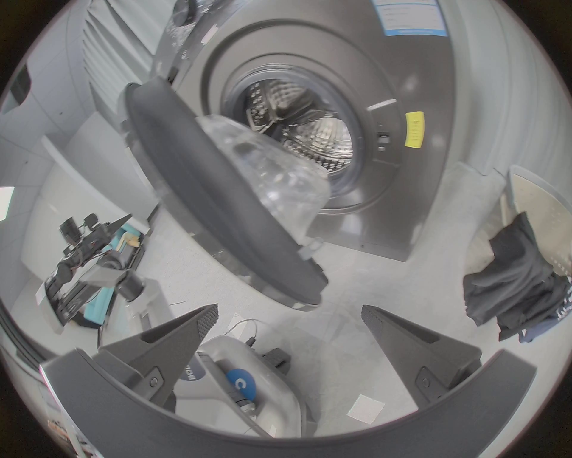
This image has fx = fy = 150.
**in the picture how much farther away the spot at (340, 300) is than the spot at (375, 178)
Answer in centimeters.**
around 25.0 cm

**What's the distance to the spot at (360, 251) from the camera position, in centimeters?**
around 56.9 cm

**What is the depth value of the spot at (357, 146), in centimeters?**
around 22.3 cm

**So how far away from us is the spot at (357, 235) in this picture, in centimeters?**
around 46.0 cm

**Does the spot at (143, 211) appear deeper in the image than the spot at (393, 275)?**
yes

